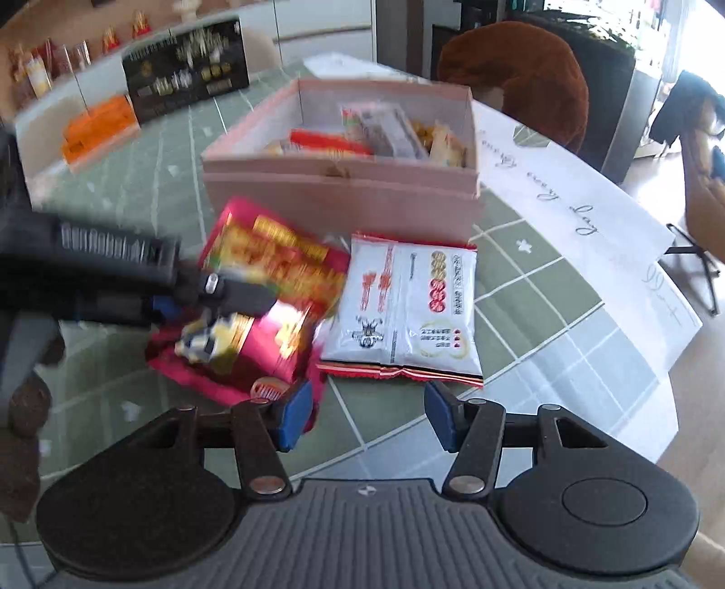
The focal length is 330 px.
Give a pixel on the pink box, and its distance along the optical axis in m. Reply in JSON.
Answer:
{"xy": [345, 200], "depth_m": 0.220}

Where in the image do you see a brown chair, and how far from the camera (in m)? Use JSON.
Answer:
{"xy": [517, 77], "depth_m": 0.695}

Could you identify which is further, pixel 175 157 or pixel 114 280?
pixel 175 157

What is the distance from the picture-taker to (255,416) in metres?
0.081

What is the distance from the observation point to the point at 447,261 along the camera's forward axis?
0.214m

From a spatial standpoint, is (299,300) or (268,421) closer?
(268,421)

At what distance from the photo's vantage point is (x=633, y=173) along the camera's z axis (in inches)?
72.20

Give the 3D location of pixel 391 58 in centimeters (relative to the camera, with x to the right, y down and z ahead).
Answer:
(26.1, -255.3, 281.8)

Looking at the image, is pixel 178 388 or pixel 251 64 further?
pixel 251 64

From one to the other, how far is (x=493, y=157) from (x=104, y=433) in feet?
1.391

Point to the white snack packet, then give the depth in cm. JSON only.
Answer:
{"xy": [408, 308], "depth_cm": 19.4}

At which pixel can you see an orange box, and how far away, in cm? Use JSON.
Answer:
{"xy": [100, 127], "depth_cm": 39.1}

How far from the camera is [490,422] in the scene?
0.260 ft

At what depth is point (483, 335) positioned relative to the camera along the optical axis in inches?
7.77

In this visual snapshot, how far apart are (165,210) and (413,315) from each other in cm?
27.0

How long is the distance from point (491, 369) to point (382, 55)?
12.402 feet

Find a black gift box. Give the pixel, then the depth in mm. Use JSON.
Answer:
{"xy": [186, 73], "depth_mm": 452}

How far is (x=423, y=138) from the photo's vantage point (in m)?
0.293

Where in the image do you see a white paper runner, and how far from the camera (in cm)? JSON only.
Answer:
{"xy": [580, 218], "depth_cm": 26.2}

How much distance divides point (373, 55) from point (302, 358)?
1.571 m

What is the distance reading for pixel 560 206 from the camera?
0.895 feet

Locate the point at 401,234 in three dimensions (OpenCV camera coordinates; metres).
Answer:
(0.025, -0.050, 0.234)

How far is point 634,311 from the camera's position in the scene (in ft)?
0.663
